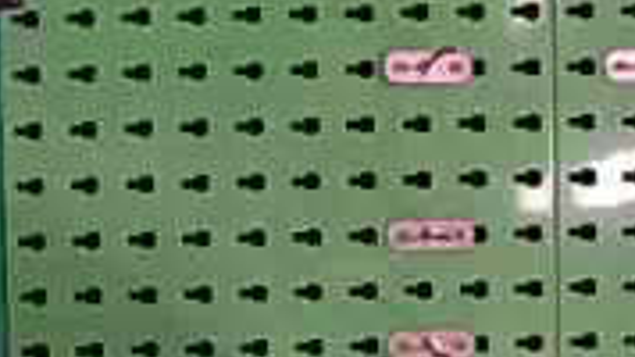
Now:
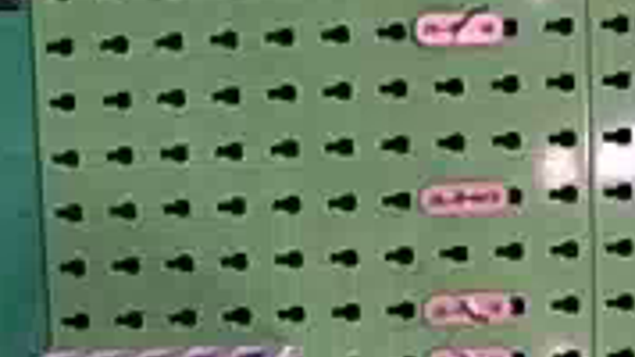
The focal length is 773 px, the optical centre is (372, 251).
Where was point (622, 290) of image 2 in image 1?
[586, 330]
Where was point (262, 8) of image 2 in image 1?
[232, 42]
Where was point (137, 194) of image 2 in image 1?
[101, 224]
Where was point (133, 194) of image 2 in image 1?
[97, 224]
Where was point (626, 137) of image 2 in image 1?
[590, 178]
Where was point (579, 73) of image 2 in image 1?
[545, 113]
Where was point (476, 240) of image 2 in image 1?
[440, 277]
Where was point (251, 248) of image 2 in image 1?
[215, 280]
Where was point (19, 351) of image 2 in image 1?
out of view
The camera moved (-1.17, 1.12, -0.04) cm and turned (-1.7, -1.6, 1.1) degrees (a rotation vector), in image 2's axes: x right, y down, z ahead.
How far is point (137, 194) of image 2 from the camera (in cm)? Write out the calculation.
In image 1: (101, 224)
Lens distortion: small
With the camera's turn undone = (101, 224) rotated by (1.7, 1.6, -1.1) degrees = (124, 206)
Shift in x = 124 - 137 = -13 px
Pixels from centre = 124 - 372 = -248 px
Depth = (focal length * move right - pixels from centre * move ahead) / shift = (773 * (-1.17) - (-248) * (-0.04)) / (-13) = (-904.41 - 9.92) / (-13) = -914.33 / (-13) = 70.3 cm
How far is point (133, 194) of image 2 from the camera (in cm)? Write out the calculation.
In image 1: (97, 224)
Lens distortion: small
With the camera's turn undone = (97, 224) rotated by (1.7, 1.6, -1.1) degrees = (120, 206)
Shift in x = 120 - 133 = -13 px
Pixels from centre = 120 - 372 = -252 px
Depth = (focal length * move right - pixels from centre * move ahead) / shift = (773 * (-1.17) - (-252) * (-0.04)) / (-13) = (-904.41 - 10.08) / (-13) = -914.49 / (-13) = 70.3 cm
